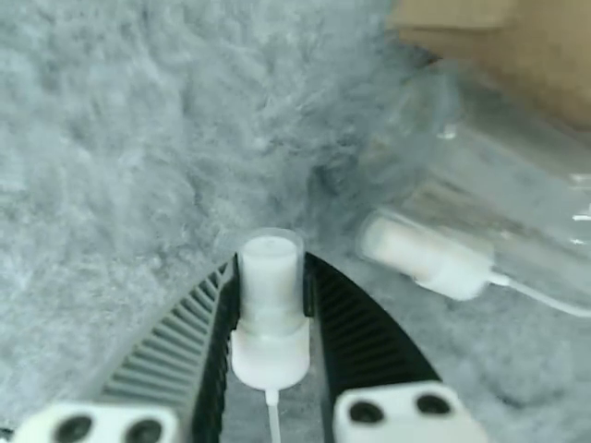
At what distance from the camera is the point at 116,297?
0.508ft

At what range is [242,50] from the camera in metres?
0.121

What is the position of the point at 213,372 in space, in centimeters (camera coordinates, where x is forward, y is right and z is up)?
(9.3, -1.8, -3.3)

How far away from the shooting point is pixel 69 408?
2.90 inches

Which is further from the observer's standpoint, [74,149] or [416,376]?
[74,149]

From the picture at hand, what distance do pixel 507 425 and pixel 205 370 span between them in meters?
0.164

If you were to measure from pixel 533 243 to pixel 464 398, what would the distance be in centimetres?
7.8

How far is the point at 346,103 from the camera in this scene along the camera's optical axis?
0.127m

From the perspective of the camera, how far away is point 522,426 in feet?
0.618

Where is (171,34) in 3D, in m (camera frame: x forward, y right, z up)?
(0.119, -0.035, 0.054)

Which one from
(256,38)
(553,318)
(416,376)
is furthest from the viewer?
(553,318)

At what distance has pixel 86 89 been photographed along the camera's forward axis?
0.125m

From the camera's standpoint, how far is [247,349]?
0.420ft

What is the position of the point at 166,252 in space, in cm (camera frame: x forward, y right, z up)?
(14.8, -4.5, -1.0)

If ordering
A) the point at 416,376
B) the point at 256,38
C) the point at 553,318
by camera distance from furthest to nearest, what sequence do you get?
the point at 553,318 → the point at 256,38 → the point at 416,376

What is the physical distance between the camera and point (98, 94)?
0.126 meters

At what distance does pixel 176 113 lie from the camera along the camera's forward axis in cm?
12.8

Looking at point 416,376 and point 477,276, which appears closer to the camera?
point 416,376

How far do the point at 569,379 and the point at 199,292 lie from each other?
0.537 ft

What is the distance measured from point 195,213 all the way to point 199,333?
0.053 m

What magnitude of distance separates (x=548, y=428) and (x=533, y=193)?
0.398 ft

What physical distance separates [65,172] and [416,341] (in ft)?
0.468
